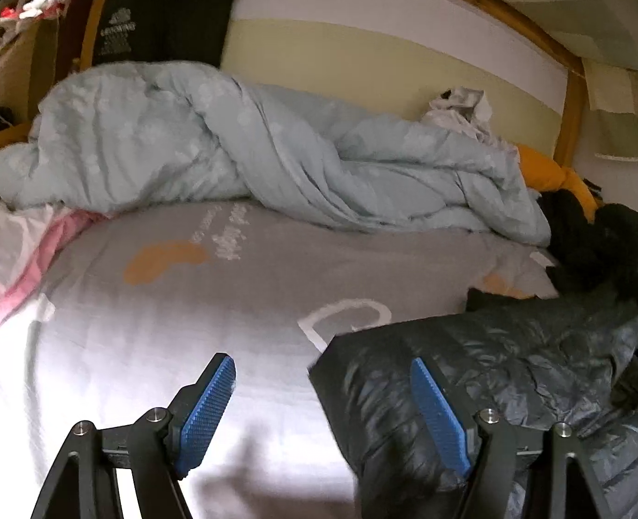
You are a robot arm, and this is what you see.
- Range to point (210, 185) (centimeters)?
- It's roughly 53cm from the lens.
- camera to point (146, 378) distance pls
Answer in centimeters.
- Its depth is about 20cm.
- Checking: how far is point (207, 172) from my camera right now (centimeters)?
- Roughly 52cm.
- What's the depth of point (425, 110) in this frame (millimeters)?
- Estimated at 851mm.
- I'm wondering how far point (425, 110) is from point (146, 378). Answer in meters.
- 1.04m or so.
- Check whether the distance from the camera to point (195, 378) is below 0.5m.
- Yes
